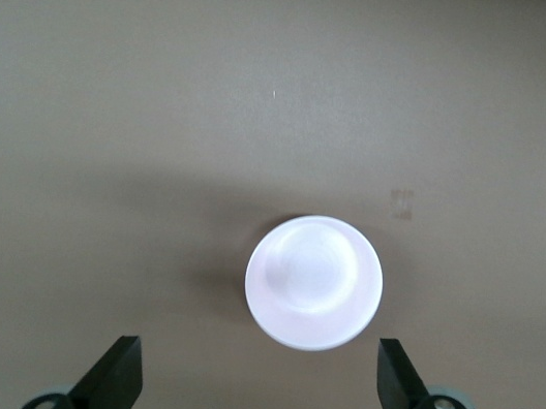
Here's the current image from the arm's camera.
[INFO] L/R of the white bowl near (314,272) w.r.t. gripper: right
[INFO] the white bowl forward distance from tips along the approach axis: 23 cm
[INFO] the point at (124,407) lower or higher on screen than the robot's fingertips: lower
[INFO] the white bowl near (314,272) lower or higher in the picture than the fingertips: higher
